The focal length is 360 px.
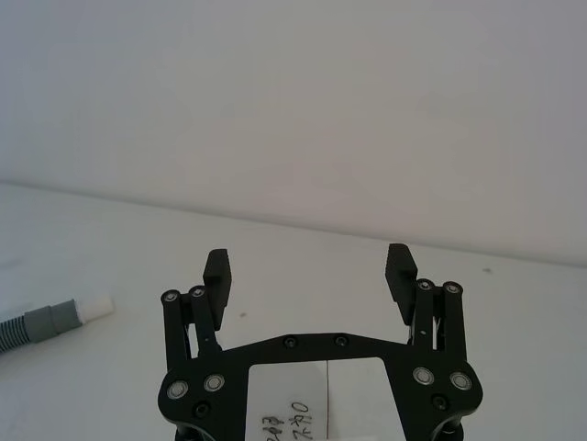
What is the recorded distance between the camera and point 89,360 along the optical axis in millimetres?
284

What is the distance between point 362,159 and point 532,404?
0.273 metres

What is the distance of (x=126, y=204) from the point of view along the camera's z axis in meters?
0.484

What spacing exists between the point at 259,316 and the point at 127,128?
0.299 m

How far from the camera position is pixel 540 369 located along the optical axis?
0.975ft

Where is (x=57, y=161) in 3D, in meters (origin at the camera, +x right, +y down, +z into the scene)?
(-0.333, -0.083, 0.500)

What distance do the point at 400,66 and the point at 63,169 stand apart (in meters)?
0.464

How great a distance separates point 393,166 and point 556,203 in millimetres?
183

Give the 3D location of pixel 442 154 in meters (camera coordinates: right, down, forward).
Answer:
(0.161, -0.072, 0.392)

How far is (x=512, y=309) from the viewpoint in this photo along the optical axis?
13.92 inches

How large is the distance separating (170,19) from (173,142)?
0.453ft

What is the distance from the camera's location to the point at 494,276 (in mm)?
396

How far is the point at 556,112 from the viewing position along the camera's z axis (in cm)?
35.0

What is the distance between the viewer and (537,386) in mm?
284

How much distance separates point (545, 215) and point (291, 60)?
0.330 m

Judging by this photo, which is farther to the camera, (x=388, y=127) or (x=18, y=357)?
(x=388, y=127)

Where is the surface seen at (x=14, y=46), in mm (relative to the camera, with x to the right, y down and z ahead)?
(-332, -206, 423)

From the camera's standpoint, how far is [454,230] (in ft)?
1.432

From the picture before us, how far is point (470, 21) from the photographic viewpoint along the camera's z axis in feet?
1.063

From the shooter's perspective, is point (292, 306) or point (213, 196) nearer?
point (292, 306)

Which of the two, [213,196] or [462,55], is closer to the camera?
[462,55]
